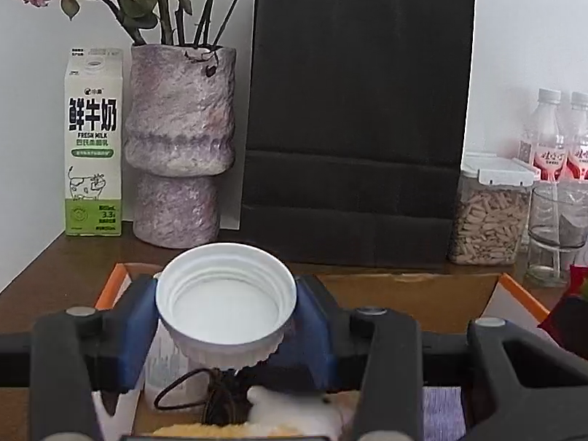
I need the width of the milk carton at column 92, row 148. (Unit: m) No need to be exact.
roughly 0.07 m
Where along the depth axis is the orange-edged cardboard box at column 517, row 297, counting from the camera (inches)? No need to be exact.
Around 16 in.
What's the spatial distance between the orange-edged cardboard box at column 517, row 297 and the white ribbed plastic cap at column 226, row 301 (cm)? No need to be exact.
Roughly 36 cm in a straight line.
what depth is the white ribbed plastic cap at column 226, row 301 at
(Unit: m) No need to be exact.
Looks like 0.14 m.
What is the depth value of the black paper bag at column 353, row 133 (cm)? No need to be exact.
61 cm.
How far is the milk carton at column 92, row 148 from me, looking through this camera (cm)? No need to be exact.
I'd say 66 cm.
